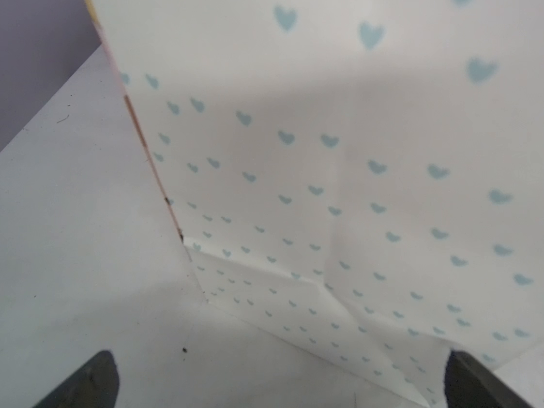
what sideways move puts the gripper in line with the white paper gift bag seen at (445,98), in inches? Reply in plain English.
For the white paper gift bag: 1.0 inches to the right.

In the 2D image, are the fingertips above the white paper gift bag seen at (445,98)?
No.

